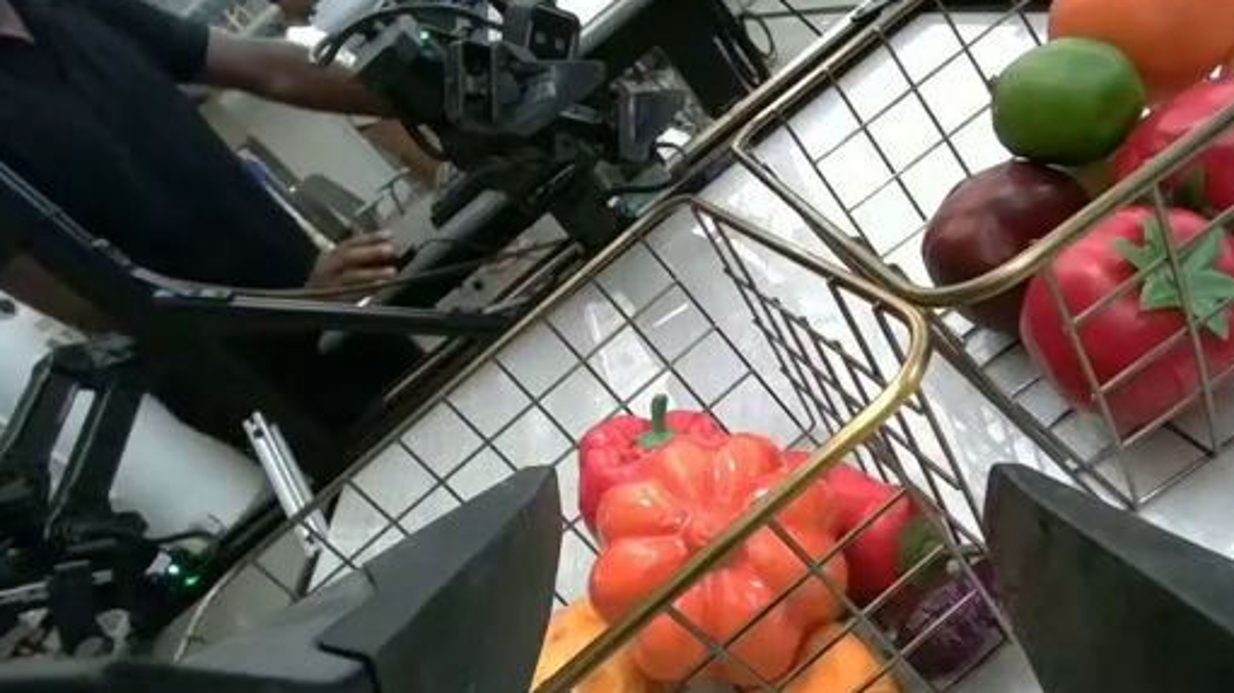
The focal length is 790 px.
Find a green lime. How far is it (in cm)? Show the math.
Pixel: (1068, 95)
Opposite edges: (1068, 39), (1068, 165)
Apparent size = 165 - 39 = 126 px
Actual size ≈ 4.7 cm
Depth = focal length · actual size / apparent size = 790 · 4.7 / 126 = 29.5 cm
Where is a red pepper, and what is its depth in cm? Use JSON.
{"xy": [607, 447], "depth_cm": 32.6}
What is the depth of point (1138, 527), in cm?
8.3
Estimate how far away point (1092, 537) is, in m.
0.08
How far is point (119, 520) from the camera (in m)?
0.92
